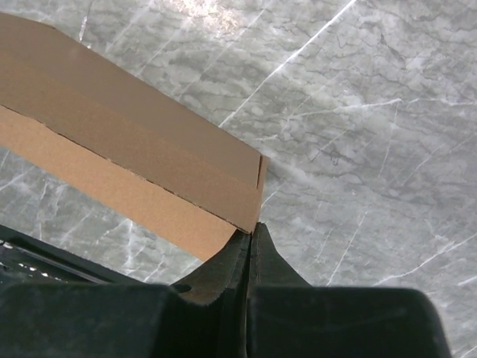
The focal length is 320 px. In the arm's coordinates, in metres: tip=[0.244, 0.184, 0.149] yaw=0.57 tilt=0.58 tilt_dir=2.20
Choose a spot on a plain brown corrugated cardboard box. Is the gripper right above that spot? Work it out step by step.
Plain brown corrugated cardboard box: at (79, 117)
Where the gripper would land: (265, 169)
Offset right in the picture ≈ -0.083 m
Offset up in the picture ≈ 0.052 m
Picture right, in the arm's axes = (cos(yaw), sin(yaw)) = (cos(0.57), sin(0.57)) = (0.842, 0.540)
Picture up, in the arm's axes = (-sin(yaw), cos(yaw)) = (-0.540, 0.842)
Move = offset right · picture right + offset up · picture up = -0.083 · (0.842, 0.540) + 0.052 · (-0.540, 0.842) = (-0.098, -0.001) m
New position = tip + move = (0.244, 0.184) + (-0.098, -0.001) = (0.146, 0.183) m
Distance to move = √((-0.098)² + (-0.001)²) = 0.098 m
Lined up (within 0.02 m)? 0.098 ≥ 0.02, so no
